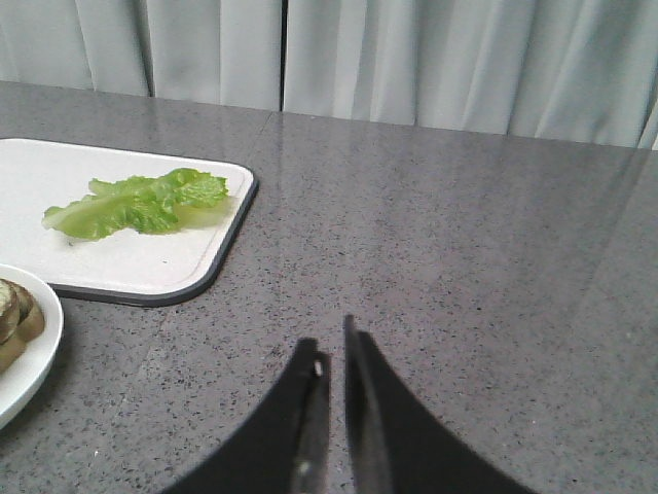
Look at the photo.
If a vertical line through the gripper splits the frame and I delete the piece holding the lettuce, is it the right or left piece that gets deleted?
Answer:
left
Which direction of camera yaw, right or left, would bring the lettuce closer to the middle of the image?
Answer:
left
